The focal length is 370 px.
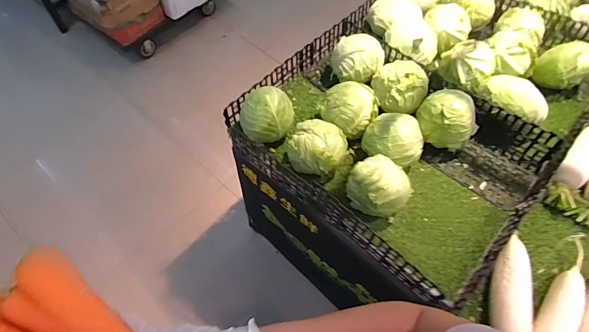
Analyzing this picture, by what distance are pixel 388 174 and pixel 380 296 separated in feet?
1.324

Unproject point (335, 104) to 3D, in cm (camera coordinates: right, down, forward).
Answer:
(10.3, -15.5, 91.9)

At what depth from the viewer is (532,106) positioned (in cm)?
88.4

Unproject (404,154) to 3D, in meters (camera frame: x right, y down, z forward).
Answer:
(0.258, -0.026, 0.856)

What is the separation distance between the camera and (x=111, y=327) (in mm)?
341

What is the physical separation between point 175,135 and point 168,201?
1.161ft

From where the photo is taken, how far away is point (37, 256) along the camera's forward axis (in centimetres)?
34.7

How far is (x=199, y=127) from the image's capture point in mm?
1874

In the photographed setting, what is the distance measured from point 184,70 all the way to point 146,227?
91.2 centimetres

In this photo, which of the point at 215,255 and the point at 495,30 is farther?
the point at 215,255

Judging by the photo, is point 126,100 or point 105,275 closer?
point 105,275

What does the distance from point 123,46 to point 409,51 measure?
4.904 feet

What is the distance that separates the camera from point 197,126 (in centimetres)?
187.7

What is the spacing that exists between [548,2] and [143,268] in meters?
1.659

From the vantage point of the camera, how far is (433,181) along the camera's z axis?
3.003ft

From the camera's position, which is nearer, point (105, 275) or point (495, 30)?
point (495, 30)

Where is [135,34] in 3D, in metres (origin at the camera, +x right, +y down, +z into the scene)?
(-0.814, -0.674, 1.881)

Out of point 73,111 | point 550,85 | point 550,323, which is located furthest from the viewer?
point 73,111

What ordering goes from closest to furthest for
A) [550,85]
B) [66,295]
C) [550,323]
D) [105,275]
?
[66,295], [550,323], [550,85], [105,275]

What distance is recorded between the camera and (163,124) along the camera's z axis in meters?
1.865

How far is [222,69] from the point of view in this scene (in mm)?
2031

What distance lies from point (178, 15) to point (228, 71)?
15.66 inches

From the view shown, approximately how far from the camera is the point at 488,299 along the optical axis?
0.741m
